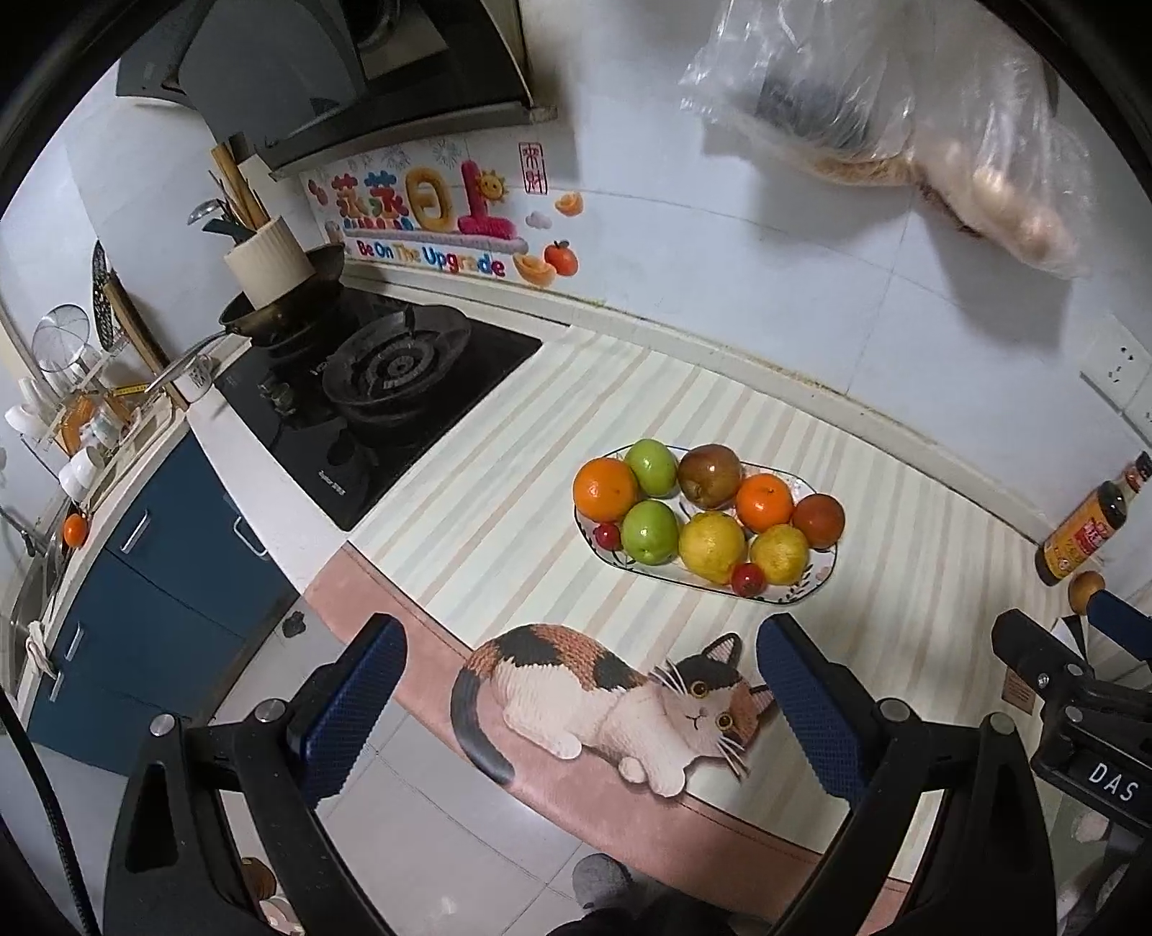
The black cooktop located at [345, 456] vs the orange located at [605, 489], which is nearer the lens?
The orange.
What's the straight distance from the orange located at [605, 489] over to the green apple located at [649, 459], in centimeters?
6.0 centimeters.
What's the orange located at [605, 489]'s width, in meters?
0.060 meters.
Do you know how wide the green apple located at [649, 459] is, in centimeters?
4.5 centimeters.
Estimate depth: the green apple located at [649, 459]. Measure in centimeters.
43.8 centimeters.
